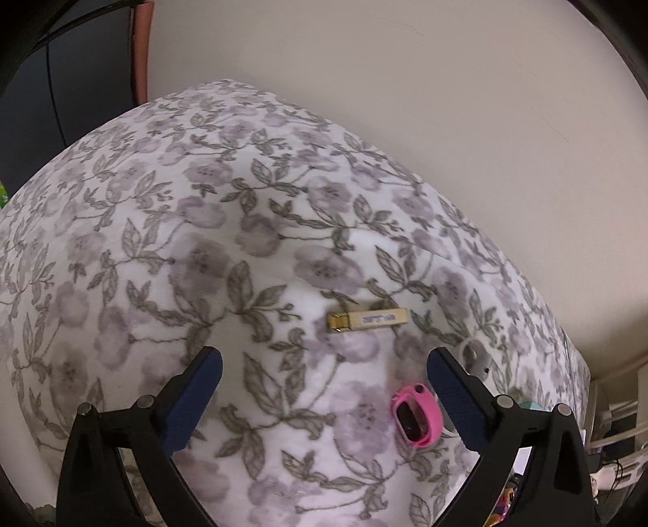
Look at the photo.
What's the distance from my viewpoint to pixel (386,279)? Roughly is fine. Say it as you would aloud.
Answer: twenty-eight centimetres
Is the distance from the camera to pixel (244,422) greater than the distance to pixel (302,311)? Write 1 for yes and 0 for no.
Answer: 0
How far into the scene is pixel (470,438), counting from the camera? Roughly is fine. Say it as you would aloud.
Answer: six centimetres
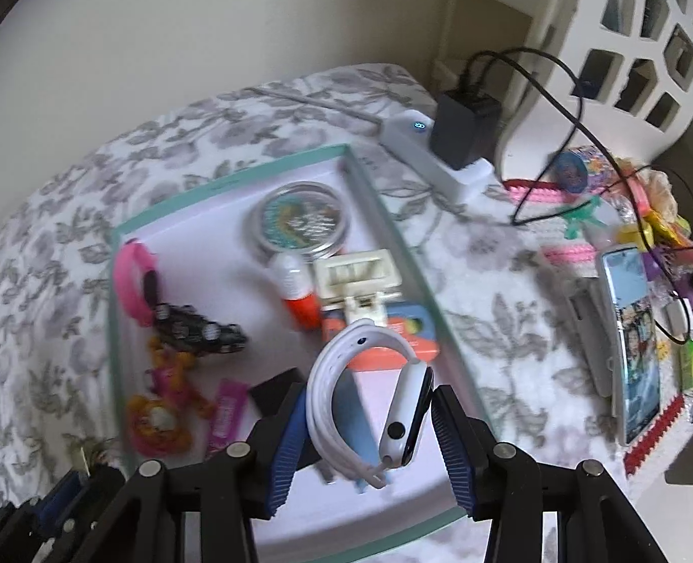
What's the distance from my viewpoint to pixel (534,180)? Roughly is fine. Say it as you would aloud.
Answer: thirty centimetres
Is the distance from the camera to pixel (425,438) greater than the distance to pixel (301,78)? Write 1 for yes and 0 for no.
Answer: 0
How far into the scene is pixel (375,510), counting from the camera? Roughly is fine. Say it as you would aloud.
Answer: sixteen centimetres
